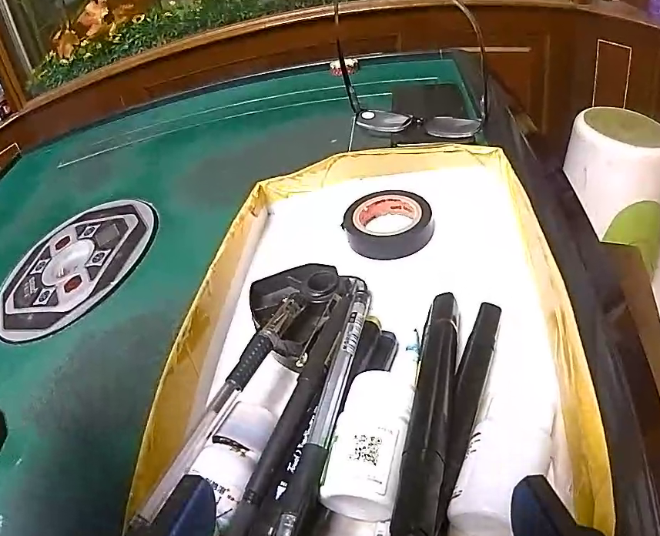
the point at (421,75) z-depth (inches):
23.1
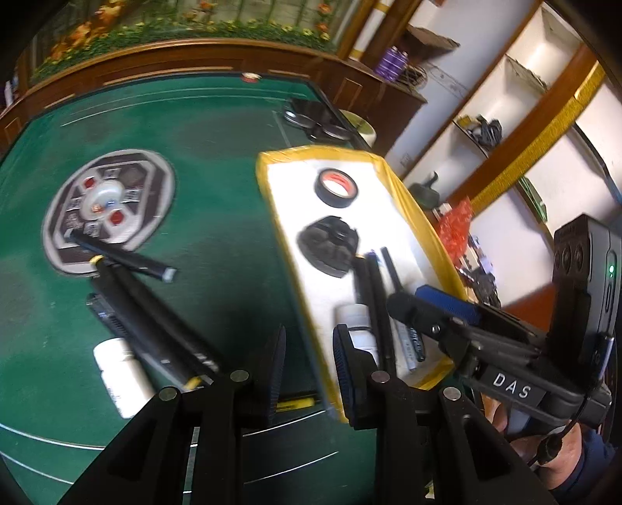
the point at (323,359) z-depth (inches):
6.8
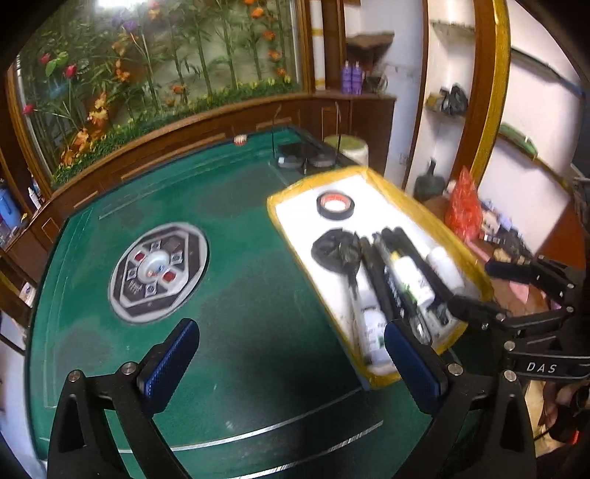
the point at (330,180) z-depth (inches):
14.0
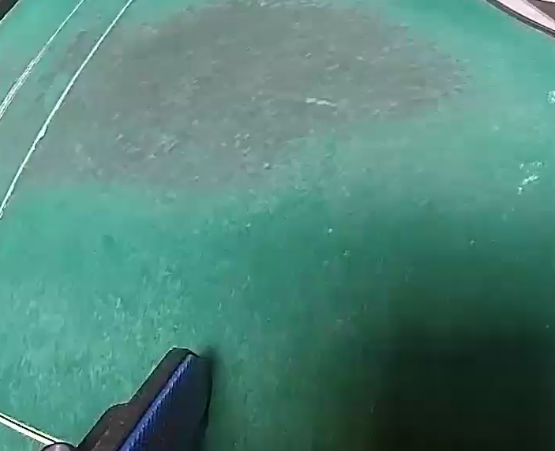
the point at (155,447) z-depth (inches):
3.5
